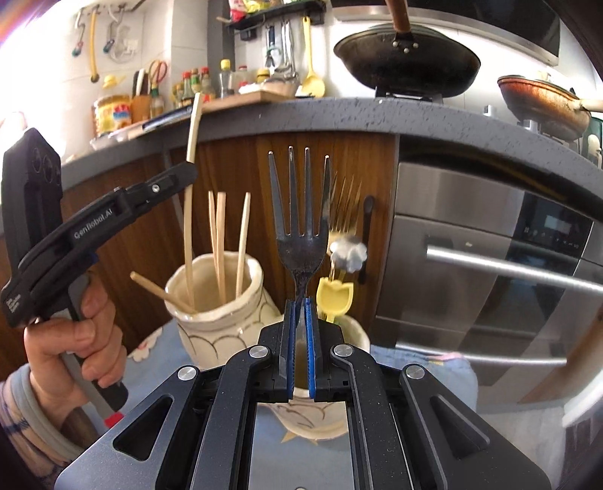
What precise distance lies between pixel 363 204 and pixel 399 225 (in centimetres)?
6.4

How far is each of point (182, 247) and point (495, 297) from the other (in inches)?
27.66

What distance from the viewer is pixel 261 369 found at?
0.07 metres

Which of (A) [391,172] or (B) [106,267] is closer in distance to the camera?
(A) [391,172]

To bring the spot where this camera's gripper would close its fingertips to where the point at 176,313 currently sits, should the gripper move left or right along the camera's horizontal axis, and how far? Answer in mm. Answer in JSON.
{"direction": "left", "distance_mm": 90}

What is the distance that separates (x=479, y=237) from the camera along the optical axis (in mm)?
270

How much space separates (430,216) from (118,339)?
0.39 m

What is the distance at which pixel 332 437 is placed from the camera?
0.538 ft

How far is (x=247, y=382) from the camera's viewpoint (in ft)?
0.21

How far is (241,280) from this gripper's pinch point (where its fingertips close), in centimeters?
8.2

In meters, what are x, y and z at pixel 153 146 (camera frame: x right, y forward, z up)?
(-0.312, 0.379, 0.215)

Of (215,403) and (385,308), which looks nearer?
(215,403)

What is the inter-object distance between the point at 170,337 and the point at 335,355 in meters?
0.30

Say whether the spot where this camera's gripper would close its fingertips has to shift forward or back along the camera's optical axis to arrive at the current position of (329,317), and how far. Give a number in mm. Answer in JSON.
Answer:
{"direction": "forward", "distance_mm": 31}

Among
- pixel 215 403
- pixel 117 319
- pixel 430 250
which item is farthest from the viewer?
pixel 117 319

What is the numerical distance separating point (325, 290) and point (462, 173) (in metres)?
0.25

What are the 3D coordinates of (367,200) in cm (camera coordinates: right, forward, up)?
(9.2, 31.3, 6.8)

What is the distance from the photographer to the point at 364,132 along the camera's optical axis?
27.7 centimetres

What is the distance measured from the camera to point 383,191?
307mm

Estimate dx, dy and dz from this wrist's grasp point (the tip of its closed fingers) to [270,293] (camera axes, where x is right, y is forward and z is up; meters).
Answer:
(-0.071, 0.388, -0.062)

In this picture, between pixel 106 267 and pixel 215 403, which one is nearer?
pixel 215 403

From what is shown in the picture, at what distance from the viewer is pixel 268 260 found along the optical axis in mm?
470

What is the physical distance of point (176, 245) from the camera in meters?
0.53

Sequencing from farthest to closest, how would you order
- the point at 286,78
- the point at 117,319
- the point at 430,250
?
the point at 286,78, the point at 117,319, the point at 430,250

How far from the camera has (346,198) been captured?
33.6cm

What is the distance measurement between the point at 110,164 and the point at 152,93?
554 mm

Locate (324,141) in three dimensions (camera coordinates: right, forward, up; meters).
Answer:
(0.032, 0.305, 0.154)
